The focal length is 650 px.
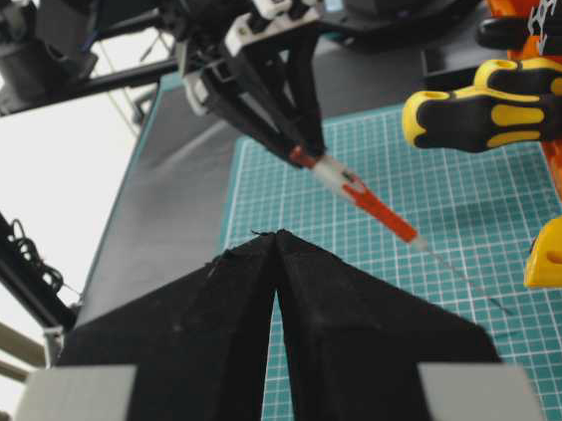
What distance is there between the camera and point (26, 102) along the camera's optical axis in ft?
2.650

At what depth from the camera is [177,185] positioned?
61.3 cm

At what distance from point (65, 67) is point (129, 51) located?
4.25 inches

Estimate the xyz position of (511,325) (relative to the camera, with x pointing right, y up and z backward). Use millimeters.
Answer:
(145, -73, -410)

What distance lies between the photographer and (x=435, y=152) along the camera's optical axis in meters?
0.544

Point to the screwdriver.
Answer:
(357, 193)

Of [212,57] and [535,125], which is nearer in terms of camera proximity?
[535,125]

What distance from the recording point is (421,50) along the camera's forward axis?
0.656m

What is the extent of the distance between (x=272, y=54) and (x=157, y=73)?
1.427 ft

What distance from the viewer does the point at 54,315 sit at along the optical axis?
504 mm

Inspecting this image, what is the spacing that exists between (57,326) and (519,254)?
353mm

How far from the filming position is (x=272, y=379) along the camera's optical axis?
424mm

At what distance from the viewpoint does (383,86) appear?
2.072 ft

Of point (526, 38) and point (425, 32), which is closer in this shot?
point (526, 38)

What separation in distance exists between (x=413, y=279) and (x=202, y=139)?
287 mm

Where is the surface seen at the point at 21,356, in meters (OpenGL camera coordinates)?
(-0.278, -0.157, -0.682)

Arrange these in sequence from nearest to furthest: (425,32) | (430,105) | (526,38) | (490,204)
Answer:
(430,105) < (526,38) < (490,204) < (425,32)

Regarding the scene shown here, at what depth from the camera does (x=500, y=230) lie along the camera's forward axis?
468 millimetres
